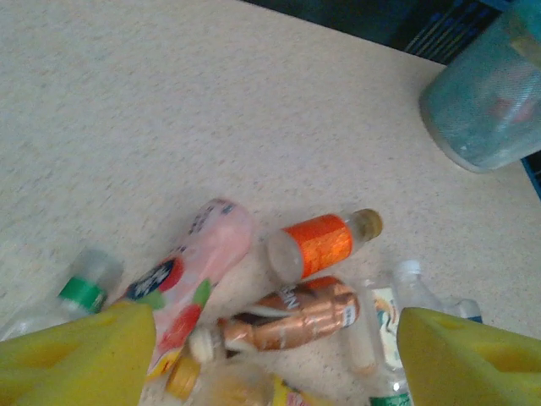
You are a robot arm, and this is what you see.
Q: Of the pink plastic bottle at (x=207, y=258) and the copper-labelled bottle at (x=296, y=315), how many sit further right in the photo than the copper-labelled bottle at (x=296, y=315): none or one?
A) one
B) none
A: B
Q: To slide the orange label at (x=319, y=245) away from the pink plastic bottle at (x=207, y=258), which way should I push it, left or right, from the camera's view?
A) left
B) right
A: B
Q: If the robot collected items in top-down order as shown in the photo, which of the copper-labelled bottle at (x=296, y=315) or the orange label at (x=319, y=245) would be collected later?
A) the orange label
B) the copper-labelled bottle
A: B
